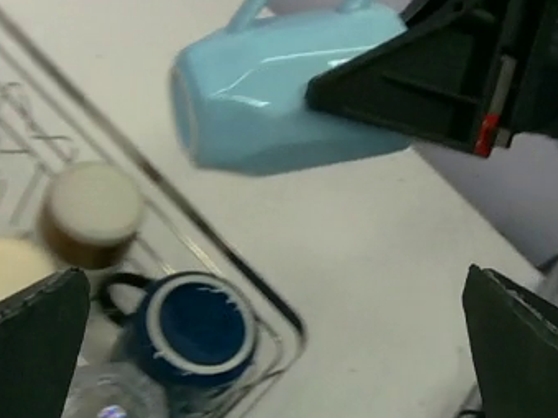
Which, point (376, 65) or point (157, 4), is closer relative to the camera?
point (376, 65)

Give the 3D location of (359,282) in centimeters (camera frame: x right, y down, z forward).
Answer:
(8.3, 7.5, 65.4)

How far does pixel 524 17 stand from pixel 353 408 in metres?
0.378

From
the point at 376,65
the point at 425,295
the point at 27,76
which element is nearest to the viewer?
the point at 376,65

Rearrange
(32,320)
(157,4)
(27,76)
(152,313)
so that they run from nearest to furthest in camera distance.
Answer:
(32,320) → (152,313) → (27,76) → (157,4)

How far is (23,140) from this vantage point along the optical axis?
0.581 meters

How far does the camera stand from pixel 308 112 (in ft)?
0.980

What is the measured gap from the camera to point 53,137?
0.596 metres

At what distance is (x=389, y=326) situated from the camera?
2.087 feet

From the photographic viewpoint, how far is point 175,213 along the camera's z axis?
60.4 cm

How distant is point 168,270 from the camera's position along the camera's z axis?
1.844 ft

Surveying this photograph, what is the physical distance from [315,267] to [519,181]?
1.135 ft

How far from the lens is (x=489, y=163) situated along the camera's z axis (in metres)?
0.840

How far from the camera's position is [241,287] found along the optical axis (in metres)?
0.586

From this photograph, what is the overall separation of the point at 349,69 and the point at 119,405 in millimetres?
224

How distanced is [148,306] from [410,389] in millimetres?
304

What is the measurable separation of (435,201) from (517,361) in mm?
704

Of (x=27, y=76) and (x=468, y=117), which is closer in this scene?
(x=468, y=117)

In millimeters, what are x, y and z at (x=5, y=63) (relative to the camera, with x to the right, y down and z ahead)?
(-263, -140, 626)

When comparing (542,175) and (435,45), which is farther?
(542,175)

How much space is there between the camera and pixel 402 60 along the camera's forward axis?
29.3cm

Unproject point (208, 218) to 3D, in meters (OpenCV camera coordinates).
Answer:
(-0.067, 0.009, 0.618)

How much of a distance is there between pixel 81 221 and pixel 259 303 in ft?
0.693
